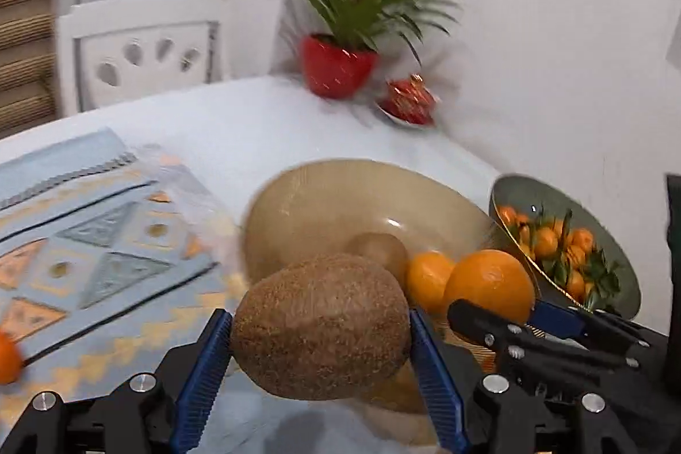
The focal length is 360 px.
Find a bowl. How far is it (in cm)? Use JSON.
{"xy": [529, 196], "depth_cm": 46.3}
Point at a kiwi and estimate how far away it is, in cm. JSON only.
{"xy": [321, 328], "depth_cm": 10.1}
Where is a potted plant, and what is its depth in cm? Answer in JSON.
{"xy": [366, 1], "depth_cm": 53.0}
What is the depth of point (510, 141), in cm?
59.3
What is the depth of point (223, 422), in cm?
20.0
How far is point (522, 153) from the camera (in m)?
0.585
